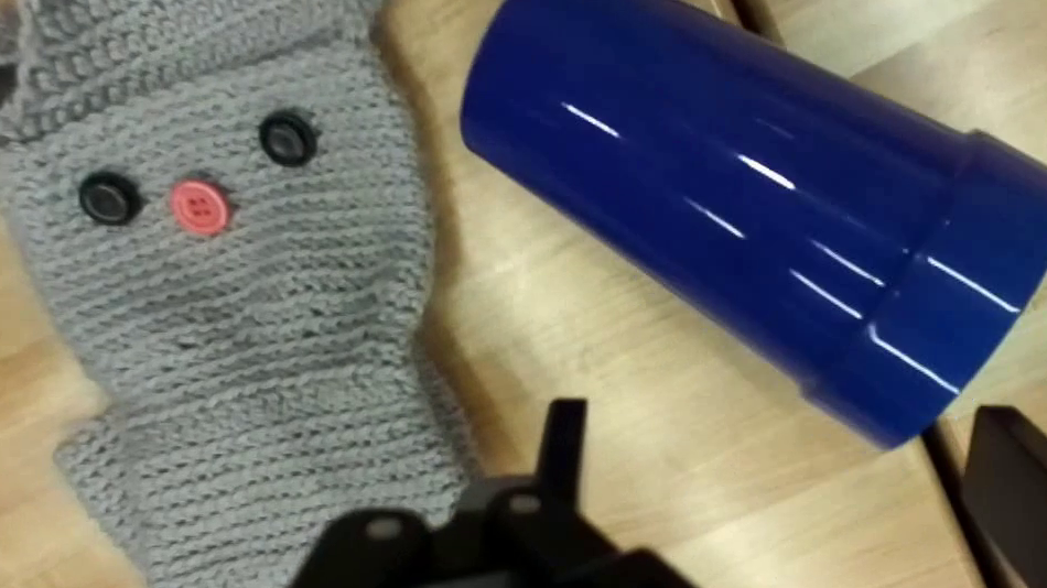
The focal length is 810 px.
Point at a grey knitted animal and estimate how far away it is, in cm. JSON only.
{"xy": [252, 323], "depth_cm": 27.7}
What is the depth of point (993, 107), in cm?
27.5
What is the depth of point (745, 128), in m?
0.191
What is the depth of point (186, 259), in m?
0.278
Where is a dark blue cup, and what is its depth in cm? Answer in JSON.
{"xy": [747, 178], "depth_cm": 19.0}
